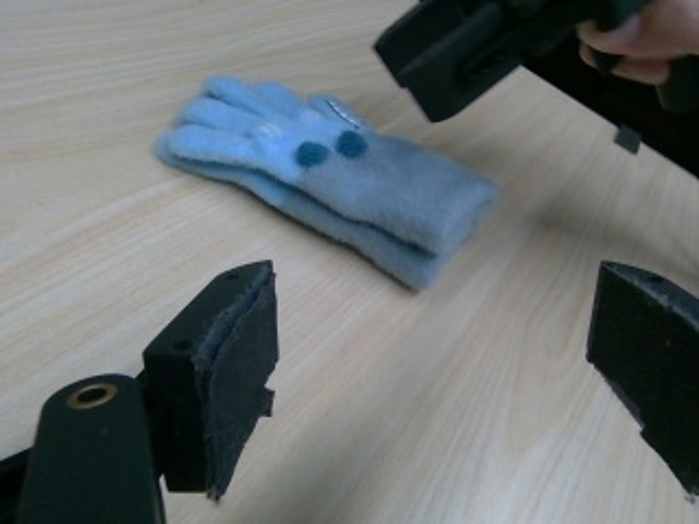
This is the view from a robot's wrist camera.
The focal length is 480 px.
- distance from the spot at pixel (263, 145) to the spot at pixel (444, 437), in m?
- 0.125 m
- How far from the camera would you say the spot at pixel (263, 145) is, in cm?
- 18.7 cm
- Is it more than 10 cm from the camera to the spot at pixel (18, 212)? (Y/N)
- Y
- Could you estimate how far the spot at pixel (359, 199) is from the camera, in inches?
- 7.2 in
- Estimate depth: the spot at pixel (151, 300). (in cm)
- 15.3 cm
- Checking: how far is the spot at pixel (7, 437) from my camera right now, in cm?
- 11.8 cm
